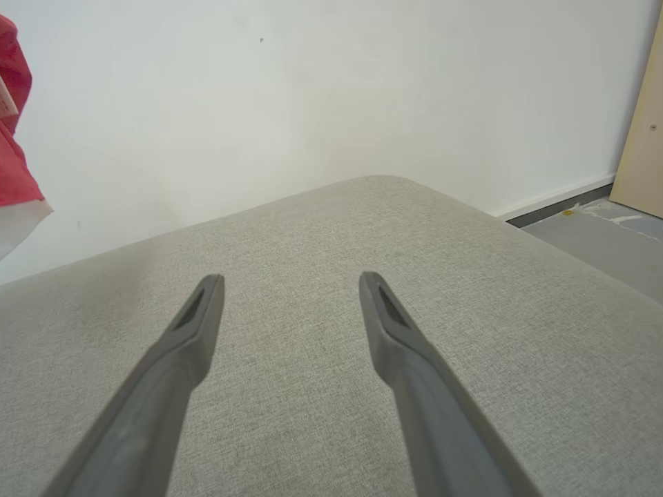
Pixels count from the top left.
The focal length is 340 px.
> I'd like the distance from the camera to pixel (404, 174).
29.6 inches.
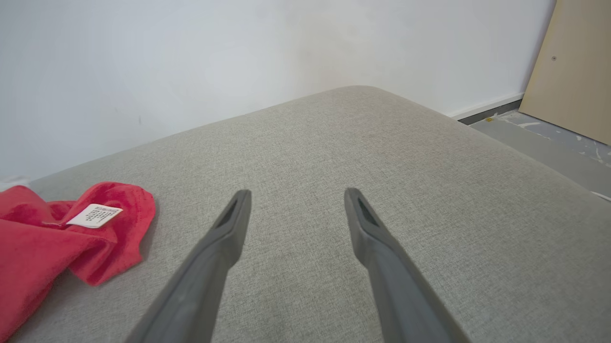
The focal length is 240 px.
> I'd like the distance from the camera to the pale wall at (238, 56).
21.4 inches.
